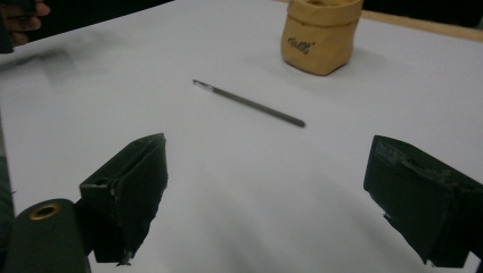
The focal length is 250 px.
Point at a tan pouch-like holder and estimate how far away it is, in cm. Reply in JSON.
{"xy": [321, 34], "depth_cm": 25.7}
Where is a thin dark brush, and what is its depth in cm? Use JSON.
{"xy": [248, 102], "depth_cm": 26.3}
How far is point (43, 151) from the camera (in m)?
0.242
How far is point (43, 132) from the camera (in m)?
0.265
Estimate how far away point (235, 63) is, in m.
0.335
